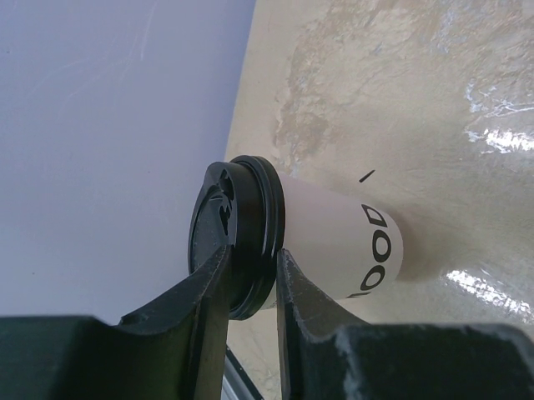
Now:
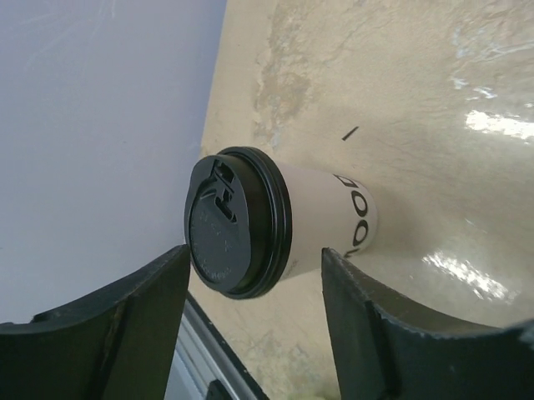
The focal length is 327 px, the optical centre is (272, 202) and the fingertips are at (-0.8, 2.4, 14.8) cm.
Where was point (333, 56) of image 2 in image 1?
[350, 100]
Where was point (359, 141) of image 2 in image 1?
[375, 184]
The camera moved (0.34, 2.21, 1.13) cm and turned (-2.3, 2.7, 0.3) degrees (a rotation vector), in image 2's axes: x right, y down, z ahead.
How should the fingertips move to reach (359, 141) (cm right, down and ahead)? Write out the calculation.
Match in image 1: (375, 184)
Lens distortion: small
Corrected for the turn = (375, 184) rotated by (2.3, -2.7, -0.3) degrees = (358, 171)
Shift in y = 171 − 141 = 30 px
Pixels from centre = 171 − 202 = -31 px
Depth = (focal length × move down − pixels from centre × move ahead) / shift = (327 × 2.21 − (-31) × 1.13) / 30 = (722.67 − (-35.03)) / 30 = 757.7 / 30 = 25.3 cm
Right of the camera = (x − centre x) × depth / focal length = (359 − 272) × 25.3 / 327 = 6.7 cm
Down from the camera = (y − centre y) × depth / focal length = (141 − 202) × 25.3 / 327 = -4.7 cm
From the fingertips = (right, down, depth) − fingertips = (6.7, -4.7, 25.3) − (-0.8, 2.4, 14.8) = (7.5, -7.1, 10.5) cm
Between the fingers? no
